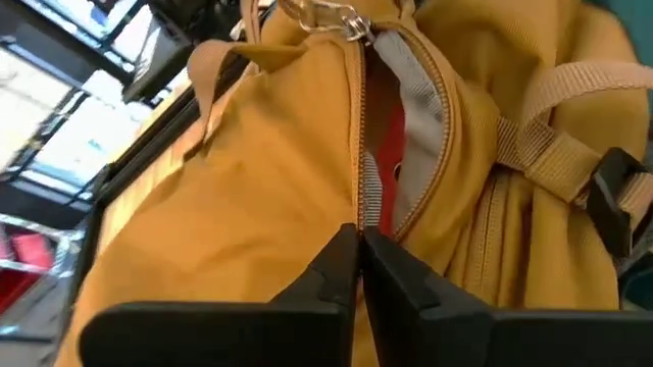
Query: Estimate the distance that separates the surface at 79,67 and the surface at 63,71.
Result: 0.4 feet
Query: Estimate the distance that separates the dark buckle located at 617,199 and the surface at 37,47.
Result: 11.2 feet
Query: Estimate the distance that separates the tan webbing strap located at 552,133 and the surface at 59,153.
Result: 12.4 feet
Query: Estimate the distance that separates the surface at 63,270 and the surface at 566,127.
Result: 12.9 feet
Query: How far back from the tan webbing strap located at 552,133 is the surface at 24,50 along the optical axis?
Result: 7.6 feet
